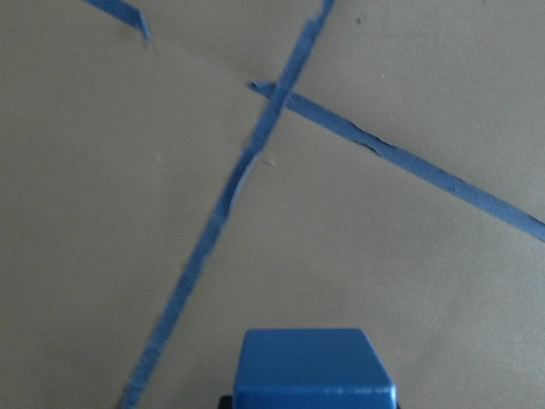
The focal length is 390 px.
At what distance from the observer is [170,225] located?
0.841 feet

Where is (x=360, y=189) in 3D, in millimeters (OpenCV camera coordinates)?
(56, -9, 254)

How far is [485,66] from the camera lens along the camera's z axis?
0.252 metres

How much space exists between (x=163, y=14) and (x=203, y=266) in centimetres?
16.4

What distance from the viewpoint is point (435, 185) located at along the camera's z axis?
0.254 m

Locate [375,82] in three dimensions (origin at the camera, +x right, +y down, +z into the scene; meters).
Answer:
(0.065, -0.078, 0.252)

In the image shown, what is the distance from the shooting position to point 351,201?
0.836ft

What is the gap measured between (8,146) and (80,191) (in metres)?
0.056

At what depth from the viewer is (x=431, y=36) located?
0.251 meters

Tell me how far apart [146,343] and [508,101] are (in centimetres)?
28.2

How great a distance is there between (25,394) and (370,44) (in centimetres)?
32.3

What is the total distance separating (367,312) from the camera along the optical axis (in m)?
0.257

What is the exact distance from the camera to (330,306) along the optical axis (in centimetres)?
25.7

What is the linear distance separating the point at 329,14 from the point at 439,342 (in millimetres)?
224

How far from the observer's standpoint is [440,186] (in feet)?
0.834

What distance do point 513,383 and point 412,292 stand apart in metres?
0.090

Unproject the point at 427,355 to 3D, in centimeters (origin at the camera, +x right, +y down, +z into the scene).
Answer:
(10.1, 10.0, 25.8)

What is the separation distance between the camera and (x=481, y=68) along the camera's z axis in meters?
0.252
